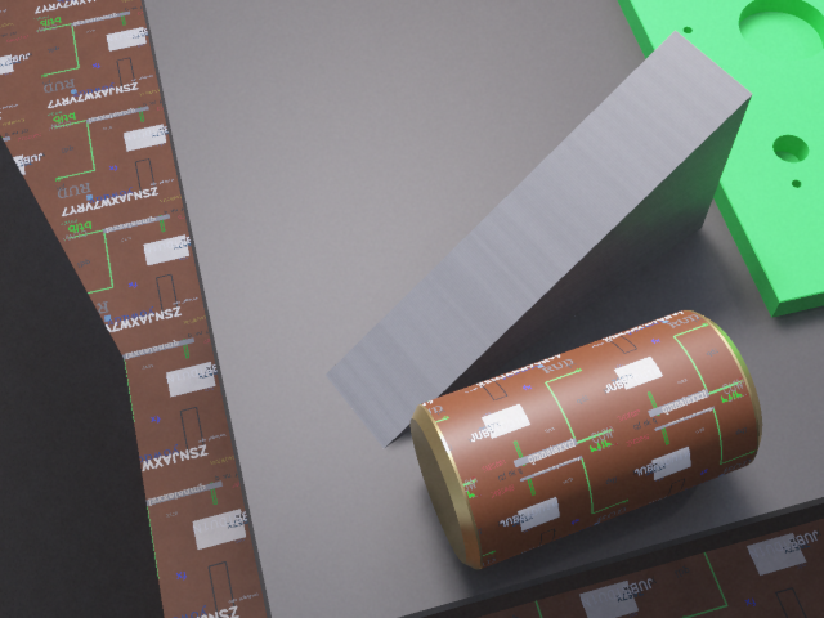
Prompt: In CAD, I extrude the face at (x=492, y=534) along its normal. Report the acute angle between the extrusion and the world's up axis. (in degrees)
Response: 60 degrees.

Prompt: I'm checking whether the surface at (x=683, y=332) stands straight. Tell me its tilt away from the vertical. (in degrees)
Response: 64 degrees.

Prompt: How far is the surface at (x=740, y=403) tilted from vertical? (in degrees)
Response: 55 degrees.

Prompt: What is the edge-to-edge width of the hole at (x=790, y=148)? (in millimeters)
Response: 17 mm.

